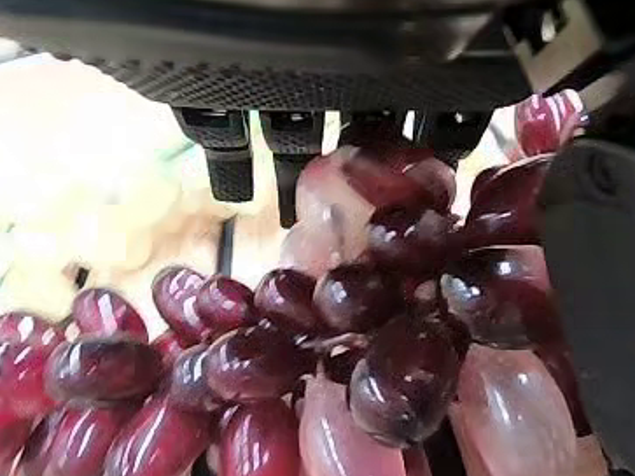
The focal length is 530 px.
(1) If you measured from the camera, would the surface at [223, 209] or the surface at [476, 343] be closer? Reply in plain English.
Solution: Comparing the surface at [223, 209] and the surface at [476, 343], the smaller distance from the camera belongs to the surface at [476, 343].
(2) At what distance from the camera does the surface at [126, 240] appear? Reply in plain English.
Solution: Judging by eye, the surface at [126, 240] is 213 mm from the camera.
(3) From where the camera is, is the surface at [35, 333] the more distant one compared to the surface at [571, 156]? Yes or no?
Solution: yes
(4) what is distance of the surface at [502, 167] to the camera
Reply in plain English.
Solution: The surface at [502, 167] sits 125 mm from the camera.
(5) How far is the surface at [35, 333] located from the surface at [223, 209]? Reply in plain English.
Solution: The surface at [223, 209] lies at a distance from the surface at [35, 333] of about 95 mm.
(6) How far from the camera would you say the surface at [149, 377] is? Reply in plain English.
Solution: The surface at [149, 377] lies at roughly 137 mm from the camera.
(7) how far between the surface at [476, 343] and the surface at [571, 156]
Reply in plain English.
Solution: The direct distance between the surface at [476, 343] and the surface at [571, 156] works out to 59 mm.
